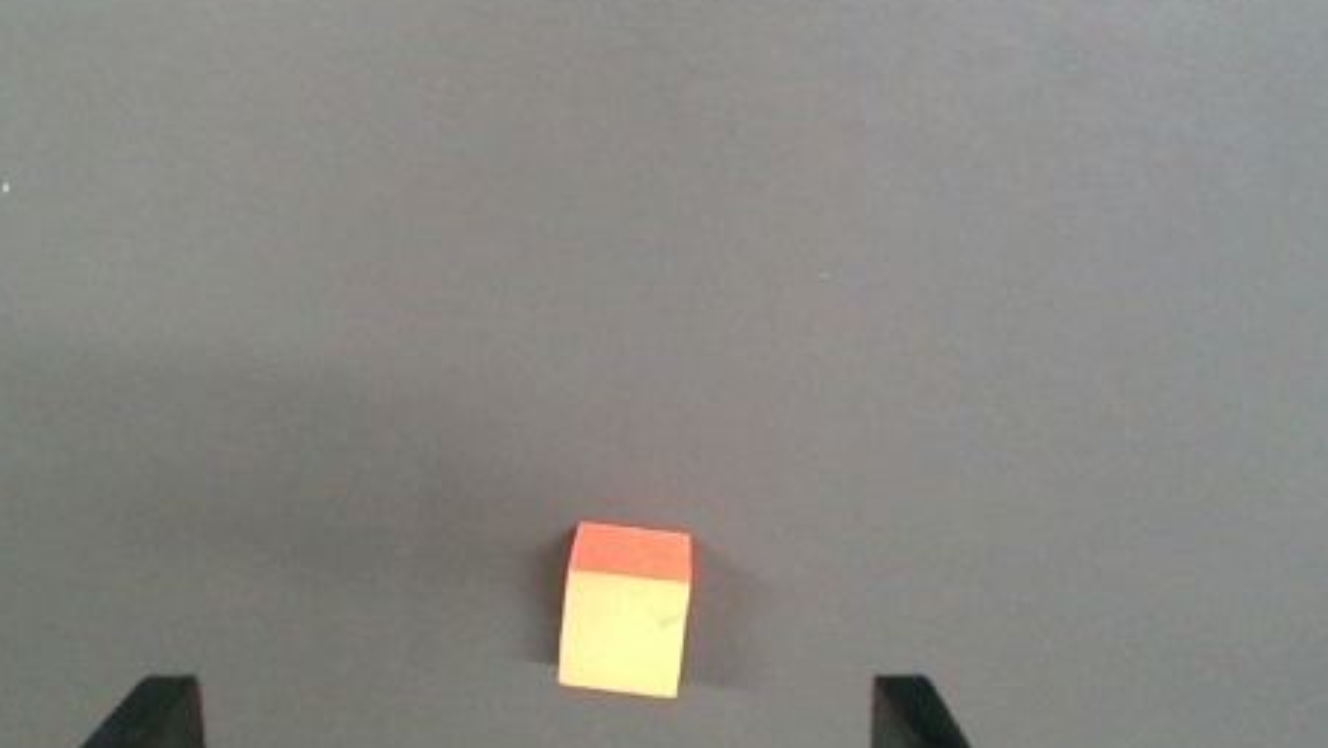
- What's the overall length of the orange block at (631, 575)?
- Approx. 8.1 centimetres
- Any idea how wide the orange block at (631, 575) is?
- Approx. 5.8 centimetres
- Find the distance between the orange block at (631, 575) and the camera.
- Approx. 56.0 centimetres
